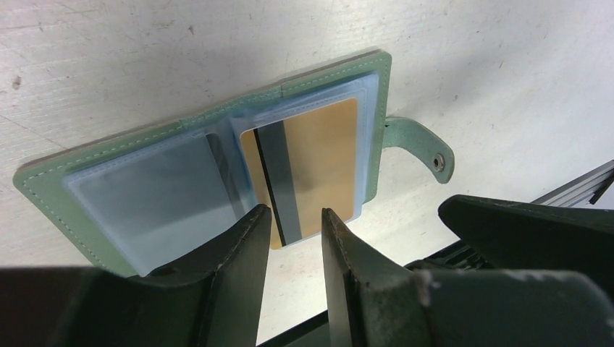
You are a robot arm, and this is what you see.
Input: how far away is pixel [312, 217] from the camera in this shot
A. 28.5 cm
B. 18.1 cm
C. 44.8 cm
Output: B
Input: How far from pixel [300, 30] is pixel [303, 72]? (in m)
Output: 0.018 m
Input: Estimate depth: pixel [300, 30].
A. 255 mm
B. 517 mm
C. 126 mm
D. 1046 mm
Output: C
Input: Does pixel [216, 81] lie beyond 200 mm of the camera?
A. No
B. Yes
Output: A
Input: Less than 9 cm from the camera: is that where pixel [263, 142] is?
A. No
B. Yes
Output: A
